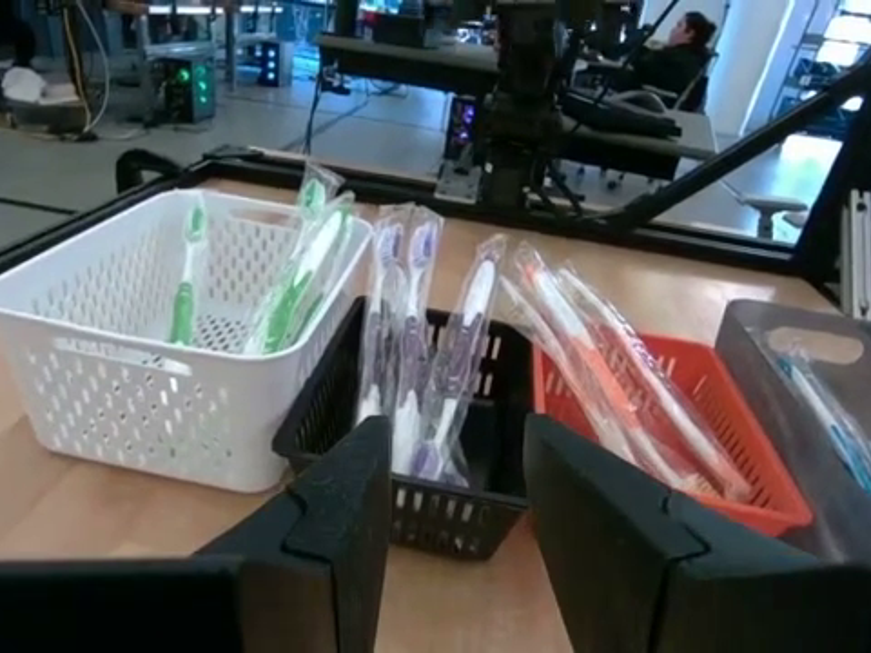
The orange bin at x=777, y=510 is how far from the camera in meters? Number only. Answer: 0.247
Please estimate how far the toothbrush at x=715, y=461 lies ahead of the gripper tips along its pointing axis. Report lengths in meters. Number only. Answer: 0.147
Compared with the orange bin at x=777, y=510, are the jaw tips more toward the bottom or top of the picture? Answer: top
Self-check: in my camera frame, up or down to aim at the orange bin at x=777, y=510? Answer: down
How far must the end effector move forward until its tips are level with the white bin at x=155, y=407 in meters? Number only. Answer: 0.131
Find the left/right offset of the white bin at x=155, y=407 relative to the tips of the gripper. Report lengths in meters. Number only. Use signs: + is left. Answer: +0.117
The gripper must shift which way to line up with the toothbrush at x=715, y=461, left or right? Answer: right
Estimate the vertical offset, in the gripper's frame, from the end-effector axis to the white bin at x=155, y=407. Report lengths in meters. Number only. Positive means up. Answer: -0.062
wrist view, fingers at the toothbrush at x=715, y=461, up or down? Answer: down
